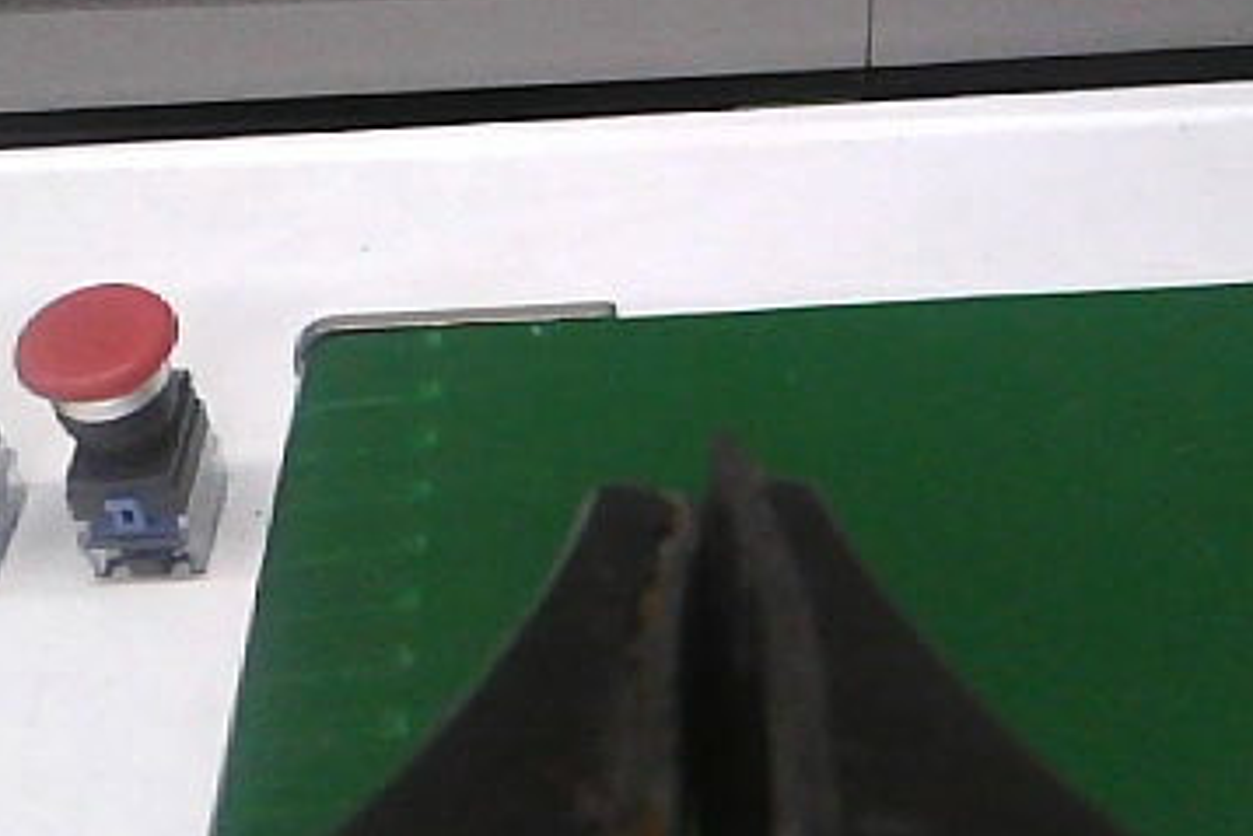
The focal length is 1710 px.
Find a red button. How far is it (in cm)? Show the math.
Position in the image: (99, 341)
Edge pixels: (19, 342), (173, 342)
Apparent size = 173 - 19 = 154 px
True size ~ 3.7 cm
Depth = focal length * true size / apparent size = 1710 * 3.7 / 154 = 41.1 cm
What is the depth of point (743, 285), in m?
0.54
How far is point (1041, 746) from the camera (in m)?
0.33
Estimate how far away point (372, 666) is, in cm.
35.4
